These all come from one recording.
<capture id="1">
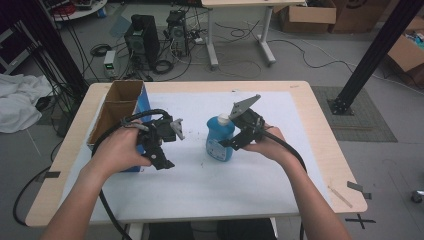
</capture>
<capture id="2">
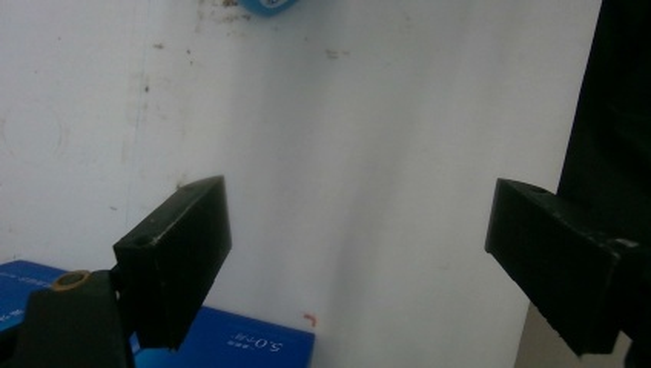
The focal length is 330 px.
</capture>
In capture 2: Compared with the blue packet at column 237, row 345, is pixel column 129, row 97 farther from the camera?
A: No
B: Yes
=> B
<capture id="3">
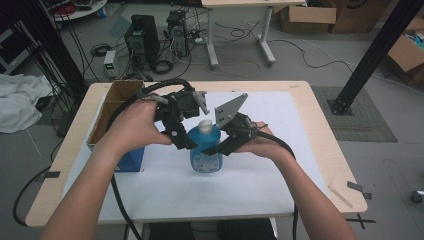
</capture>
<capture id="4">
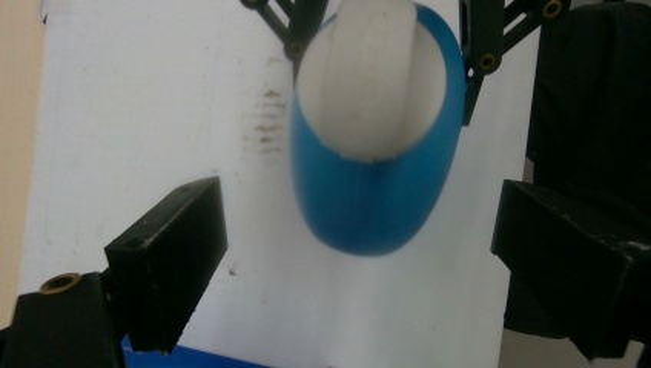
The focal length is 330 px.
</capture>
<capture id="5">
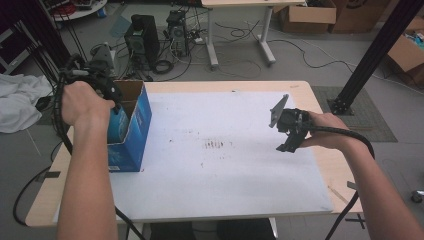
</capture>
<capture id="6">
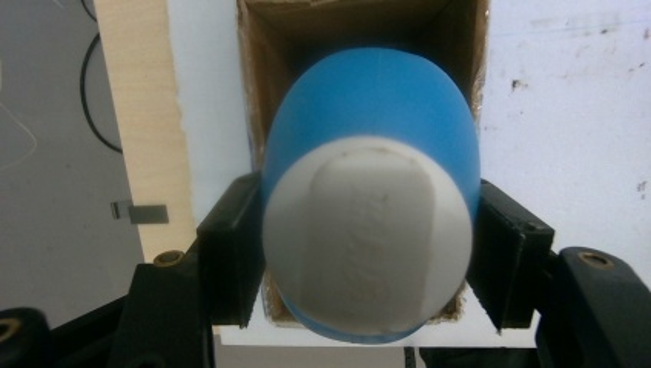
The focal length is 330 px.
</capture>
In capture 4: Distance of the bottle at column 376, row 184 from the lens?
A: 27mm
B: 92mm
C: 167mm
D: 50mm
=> B
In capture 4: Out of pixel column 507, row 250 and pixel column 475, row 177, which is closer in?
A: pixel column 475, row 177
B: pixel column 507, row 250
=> B
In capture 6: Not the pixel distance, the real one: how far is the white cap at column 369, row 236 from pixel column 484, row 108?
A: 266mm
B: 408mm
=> A
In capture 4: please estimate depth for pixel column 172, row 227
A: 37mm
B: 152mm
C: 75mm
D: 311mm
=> C
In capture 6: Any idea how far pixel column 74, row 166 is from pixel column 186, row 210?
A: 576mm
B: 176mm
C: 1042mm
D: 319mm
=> C
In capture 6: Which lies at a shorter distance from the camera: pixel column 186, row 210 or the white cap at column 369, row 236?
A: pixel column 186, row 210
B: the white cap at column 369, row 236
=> B
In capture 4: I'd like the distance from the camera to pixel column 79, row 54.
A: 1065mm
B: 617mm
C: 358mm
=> C
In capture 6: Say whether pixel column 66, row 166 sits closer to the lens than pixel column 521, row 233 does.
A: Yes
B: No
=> B
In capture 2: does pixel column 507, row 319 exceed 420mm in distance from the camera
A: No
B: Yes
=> A
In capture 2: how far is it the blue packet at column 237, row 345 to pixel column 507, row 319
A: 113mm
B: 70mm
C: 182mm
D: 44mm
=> C
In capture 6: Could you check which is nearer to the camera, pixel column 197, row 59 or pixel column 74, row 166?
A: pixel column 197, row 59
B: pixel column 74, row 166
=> A
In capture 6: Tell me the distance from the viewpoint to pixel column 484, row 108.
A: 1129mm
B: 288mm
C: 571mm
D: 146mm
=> B
